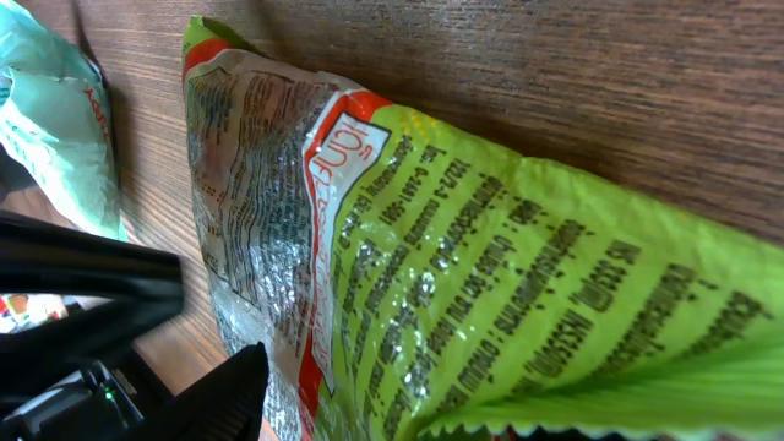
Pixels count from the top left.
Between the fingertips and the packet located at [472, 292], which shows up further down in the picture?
The fingertips.
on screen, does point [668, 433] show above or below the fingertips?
Below.
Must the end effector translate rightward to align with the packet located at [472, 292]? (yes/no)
Yes.
